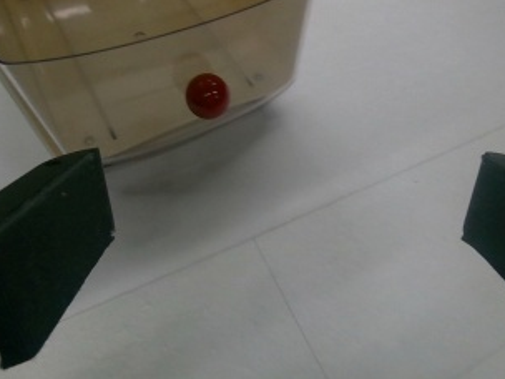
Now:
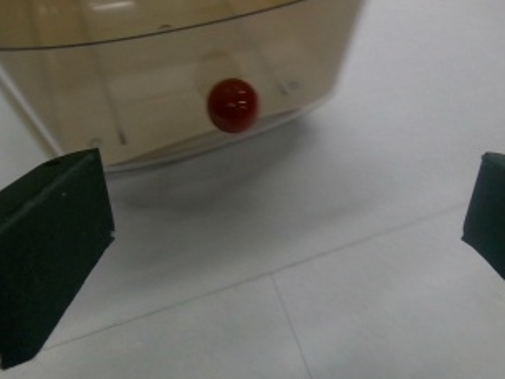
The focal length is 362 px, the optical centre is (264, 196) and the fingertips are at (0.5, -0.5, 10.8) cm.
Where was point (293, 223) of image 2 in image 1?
[269, 195]
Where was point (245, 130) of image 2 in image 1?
[221, 116]
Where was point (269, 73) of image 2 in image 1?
[236, 68]
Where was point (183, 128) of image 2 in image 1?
[165, 122]
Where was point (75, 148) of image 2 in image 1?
[74, 148]
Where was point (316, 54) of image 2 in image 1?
[274, 48]
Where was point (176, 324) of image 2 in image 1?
[178, 288]
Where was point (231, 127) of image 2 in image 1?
[208, 114]
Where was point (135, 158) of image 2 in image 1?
[126, 150]
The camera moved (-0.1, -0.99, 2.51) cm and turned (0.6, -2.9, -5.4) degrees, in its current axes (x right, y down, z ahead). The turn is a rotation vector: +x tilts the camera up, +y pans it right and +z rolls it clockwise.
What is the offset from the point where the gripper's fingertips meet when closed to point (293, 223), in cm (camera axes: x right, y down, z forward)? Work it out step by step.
Match in image 1: (269, 195)
Lens distortion: small
Corrected for the turn = (269, 195) rotated by (-0.6, 2.9, 5.4) degrees = (287, 200)
Parallax in y = 200 - 223 = -23 px
Pixels from centre = 200 - 196 = 4 px
Depth = (focal length · move down - pixels from centre · move ahead) / parallax = (362 · (-0.99) - 4 · 2.51) / (-23) = (-358.38 - 10.04) / (-23) = -368.42 / (-23) = 16.0 cm
Right of the camera = (x - centre x) · depth / focal length = (293 - 264) · 16.0 / 362 = 1.3 cm
Down from the camera = (y - centre y) · depth / focal length = (223 - 196) · 16.0 / 362 = 1.2 cm
From the fingertips = (right, down, depth) - fingertips = (1.3, 1.2, 16.0) - (0.5, -0.5, 10.8) = (0.8, 1.7, 5.2) cm
Between the fingers? no
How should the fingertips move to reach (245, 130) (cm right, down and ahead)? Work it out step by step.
Match in image 1: (221, 116)
Lens distortion: small
Corrected for the turn = (221, 116) rotated by (-0.6, 2.9, 5.4) degrees = (247, 117)
Parallax in y = 117 - 130 = -13 px
Pixels from centre = 117 - 196 = -79 px
Depth = (focal length · move down - pixels from centre · move ahead) / parallax = (362 · (-0.99) - (-79) · 2.51) / (-13) = (-358.38 - (-198.29)) / (-13) = -160.09 / (-13) = 12.3 cm
Right of the camera = (x - centre x) · depth / focal length = (245 - 264) · 12.3 / 362 = -0.6 cm
Down from the camera = (y - centre y) · depth / focal length = (130 - 196) · 12.3 / 362 = -2.2 cm
From the fingertips = (right, down, depth) - fingertips = (-0.6, -2.2, 12.3) - (0.5, -0.5, 10.8) = (-1.1, -1.7, 1.5) cm
Between the fingers? no
